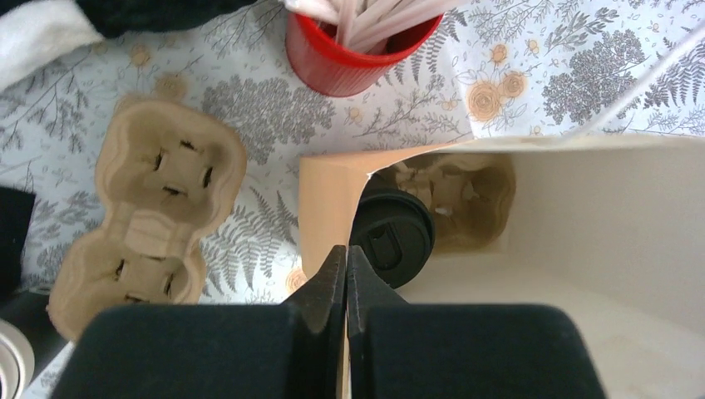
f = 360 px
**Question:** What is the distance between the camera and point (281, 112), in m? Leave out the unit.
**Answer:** 0.367

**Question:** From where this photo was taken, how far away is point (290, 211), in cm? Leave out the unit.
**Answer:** 38.2

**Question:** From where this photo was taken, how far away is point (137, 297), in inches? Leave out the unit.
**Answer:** 13.1

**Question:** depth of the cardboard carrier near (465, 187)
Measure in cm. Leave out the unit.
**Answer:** 37.2

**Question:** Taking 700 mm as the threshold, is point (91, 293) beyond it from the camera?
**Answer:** No

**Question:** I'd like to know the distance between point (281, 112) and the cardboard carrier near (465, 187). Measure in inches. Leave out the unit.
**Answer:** 8.1

